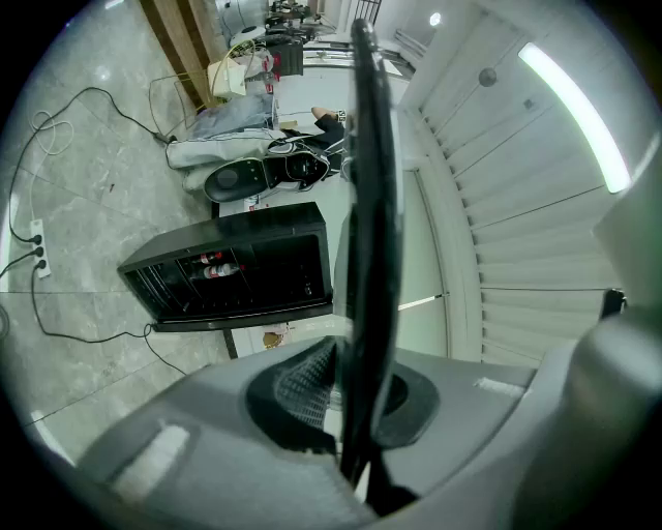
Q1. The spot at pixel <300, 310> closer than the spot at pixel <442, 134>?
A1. yes

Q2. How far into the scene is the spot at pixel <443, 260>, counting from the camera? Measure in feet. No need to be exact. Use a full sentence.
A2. The estimated depth of the spot at pixel <443, 260> from the camera is 6 ft.

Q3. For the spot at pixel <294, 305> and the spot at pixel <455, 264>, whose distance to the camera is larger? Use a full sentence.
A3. From the camera's viewpoint, the farther of the spot at pixel <294, 305> and the spot at pixel <455, 264> is the spot at pixel <455, 264>.

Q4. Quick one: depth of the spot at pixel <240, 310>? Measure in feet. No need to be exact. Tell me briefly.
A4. The depth of the spot at pixel <240, 310> is 2 ft.

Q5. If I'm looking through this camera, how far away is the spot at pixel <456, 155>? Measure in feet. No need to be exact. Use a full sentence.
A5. The camera is separated from the spot at pixel <456, 155> by 5 ft.

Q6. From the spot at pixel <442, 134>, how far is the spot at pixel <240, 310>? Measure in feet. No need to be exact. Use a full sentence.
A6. The 3D distance between the spot at pixel <442, 134> and the spot at pixel <240, 310> comes to 10 ft.

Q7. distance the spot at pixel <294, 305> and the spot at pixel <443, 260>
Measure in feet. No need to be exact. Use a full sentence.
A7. The 3D distance between the spot at pixel <294, 305> and the spot at pixel <443, 260> comes to 7 ft.

